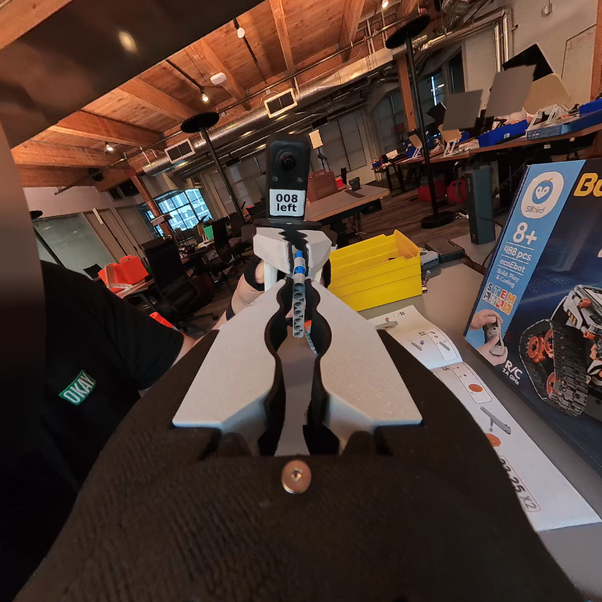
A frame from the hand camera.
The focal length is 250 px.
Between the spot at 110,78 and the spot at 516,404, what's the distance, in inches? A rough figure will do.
approx 144 inches

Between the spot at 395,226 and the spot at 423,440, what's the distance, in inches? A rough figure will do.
approx 160 inches

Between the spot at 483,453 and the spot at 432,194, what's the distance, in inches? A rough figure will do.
approx 140 inches

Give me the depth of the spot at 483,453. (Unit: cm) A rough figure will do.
It's 6 centimetres away.

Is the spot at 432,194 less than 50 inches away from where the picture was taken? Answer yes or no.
no

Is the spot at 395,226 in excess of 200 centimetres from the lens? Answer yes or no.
yes

